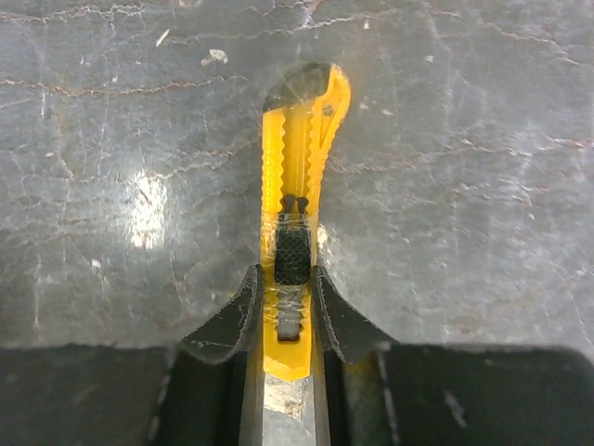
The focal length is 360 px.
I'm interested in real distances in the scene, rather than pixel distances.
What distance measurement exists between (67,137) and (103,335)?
0.086 m

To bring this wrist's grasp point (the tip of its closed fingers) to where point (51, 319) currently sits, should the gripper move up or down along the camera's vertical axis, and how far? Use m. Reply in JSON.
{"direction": "down", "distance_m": 0.021}

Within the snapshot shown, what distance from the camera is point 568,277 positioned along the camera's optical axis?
0.171 meters

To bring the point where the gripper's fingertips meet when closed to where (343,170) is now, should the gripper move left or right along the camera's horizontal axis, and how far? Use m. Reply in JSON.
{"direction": "right", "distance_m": 0.023}

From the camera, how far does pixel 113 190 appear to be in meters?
0.152

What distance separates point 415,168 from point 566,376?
136mm

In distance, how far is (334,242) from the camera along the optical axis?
16.1 centimetres

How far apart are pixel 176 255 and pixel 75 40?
0.315 ft

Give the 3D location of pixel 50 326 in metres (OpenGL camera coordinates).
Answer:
(-0.107, -0.045, -0.157)

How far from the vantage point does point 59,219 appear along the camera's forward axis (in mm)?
152

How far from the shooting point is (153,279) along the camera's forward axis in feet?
0.517

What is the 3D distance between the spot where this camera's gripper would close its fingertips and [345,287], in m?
0.030

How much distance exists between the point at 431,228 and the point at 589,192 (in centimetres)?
7.7

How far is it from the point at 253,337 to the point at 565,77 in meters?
0.176

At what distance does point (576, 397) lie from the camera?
0.031 meters

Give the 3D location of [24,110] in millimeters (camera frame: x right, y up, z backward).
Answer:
(-110, 46, -146)

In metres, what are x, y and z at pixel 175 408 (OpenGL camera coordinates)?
(-0.012, -0.018, -0.036)

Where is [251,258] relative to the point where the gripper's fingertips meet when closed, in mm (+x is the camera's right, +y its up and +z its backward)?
(-17, 5, -11)

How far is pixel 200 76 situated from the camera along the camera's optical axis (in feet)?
0.490

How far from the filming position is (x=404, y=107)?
0.156 meters

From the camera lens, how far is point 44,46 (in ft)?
0.472
